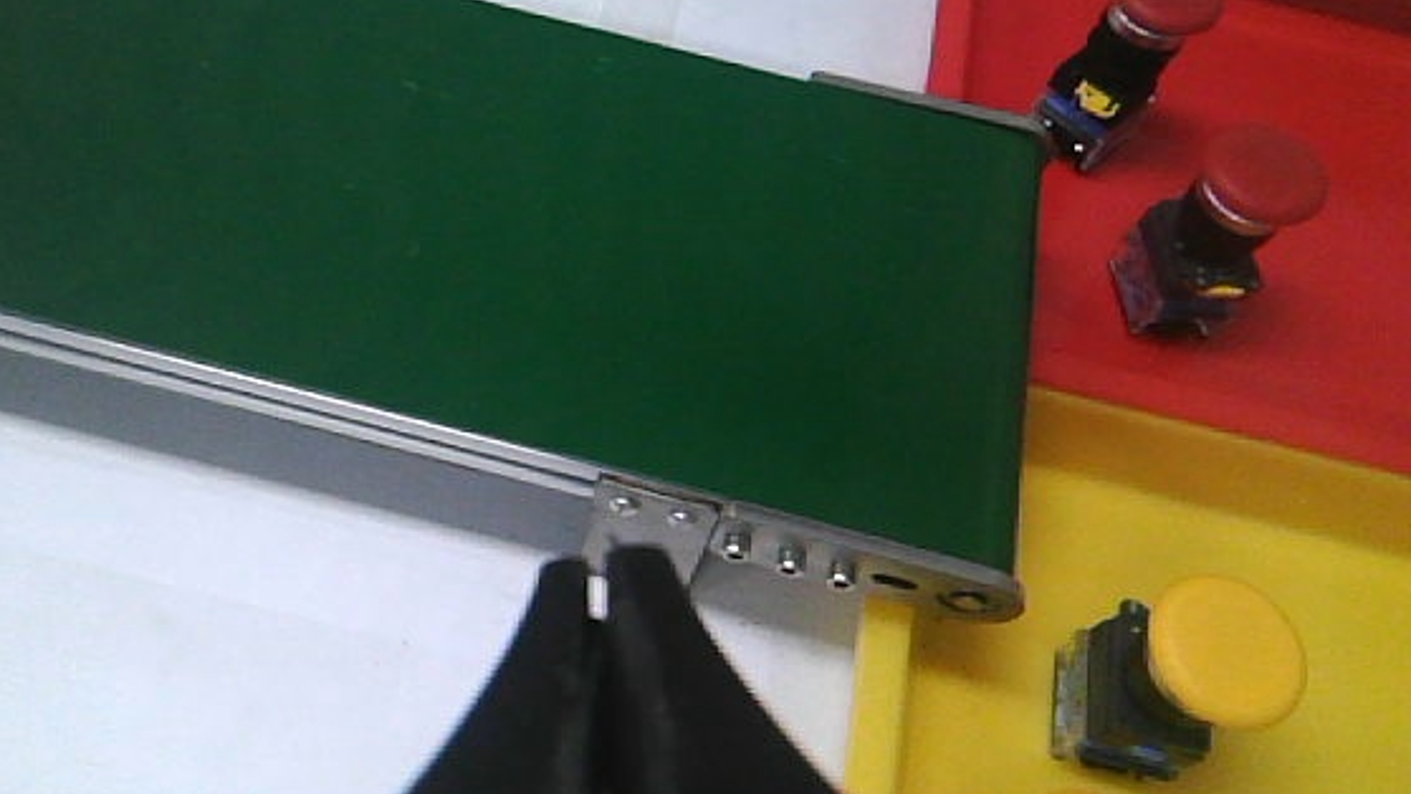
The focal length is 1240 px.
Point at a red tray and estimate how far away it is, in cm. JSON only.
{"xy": [1306, 51], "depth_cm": 52.2}
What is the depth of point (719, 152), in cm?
38.1
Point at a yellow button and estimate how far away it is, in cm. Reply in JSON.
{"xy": [1222, 651], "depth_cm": 30.5}
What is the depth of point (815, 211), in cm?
37.3
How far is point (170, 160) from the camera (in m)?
0.361
